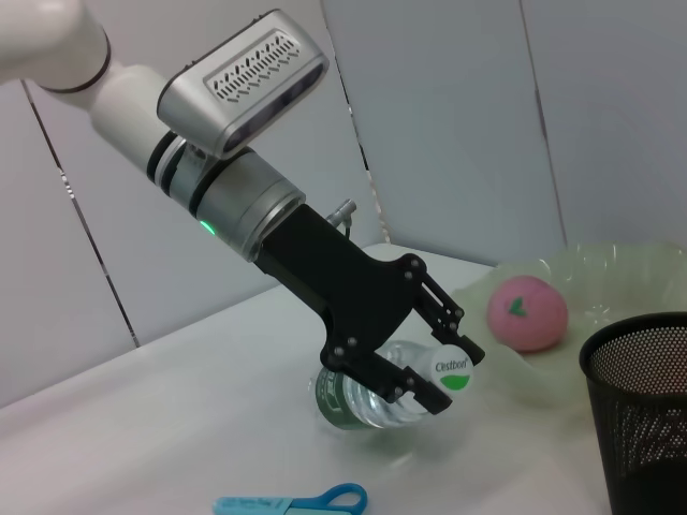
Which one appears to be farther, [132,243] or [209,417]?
[132,243]

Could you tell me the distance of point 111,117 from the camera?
1.274 feet

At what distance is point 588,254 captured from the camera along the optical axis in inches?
23.62

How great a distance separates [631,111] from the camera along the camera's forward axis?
1.737ft

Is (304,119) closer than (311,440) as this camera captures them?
No

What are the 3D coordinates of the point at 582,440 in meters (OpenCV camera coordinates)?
(0.156, 0.123, 0.443)

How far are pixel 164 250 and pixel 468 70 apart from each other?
0.451 metres

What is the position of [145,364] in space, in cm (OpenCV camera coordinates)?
(-25.3, 13.0, 80.6)

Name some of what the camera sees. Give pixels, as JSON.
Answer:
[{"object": "mesh cup", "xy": [643, 412]}]

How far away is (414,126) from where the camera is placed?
0.812 metres

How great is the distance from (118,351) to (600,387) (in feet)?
2.275

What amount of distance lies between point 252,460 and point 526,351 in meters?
0.249

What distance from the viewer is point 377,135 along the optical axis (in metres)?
0.904

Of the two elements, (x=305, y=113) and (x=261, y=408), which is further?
(x=305, y=113)

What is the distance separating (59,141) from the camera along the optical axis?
30.80 inches

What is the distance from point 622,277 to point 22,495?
0.567 meters

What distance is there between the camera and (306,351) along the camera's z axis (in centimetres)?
70.8

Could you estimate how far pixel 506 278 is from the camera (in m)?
0.623
